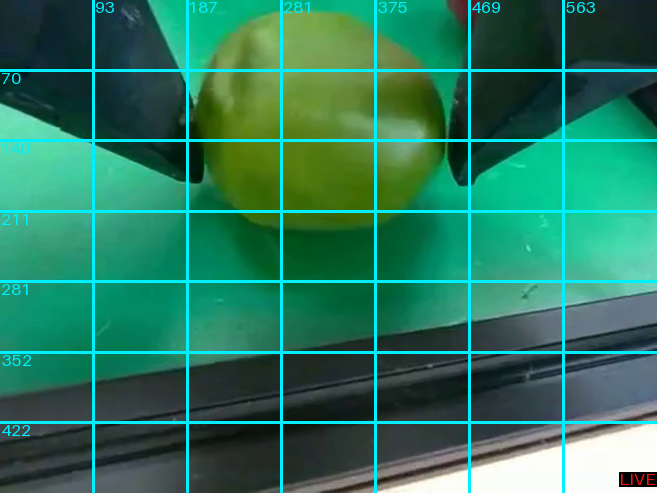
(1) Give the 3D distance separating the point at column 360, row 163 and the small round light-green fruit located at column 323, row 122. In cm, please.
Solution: 1.1 centimeters
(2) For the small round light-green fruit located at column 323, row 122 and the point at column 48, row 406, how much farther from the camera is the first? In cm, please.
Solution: 2.3 centimeters
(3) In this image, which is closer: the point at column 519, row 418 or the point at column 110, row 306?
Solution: The point at column 519, row 418
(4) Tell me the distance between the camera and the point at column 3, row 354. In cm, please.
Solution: 8.3 centimeters
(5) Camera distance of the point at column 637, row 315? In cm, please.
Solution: 7.9 centimeters
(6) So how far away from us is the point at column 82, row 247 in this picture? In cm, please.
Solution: 9.8 centimeters
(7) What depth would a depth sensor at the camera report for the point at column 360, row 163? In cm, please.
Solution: 9.0 centimeters
